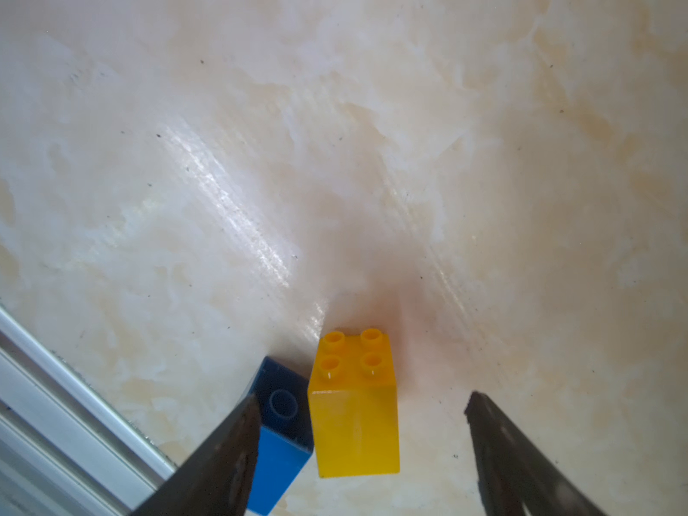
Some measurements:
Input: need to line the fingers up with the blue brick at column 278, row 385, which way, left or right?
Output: left
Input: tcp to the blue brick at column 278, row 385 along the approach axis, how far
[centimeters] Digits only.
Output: 3
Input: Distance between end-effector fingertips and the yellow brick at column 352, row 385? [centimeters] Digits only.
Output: 1
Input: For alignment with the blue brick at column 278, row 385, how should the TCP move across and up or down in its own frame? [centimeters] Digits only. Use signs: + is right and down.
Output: [-4, 2]
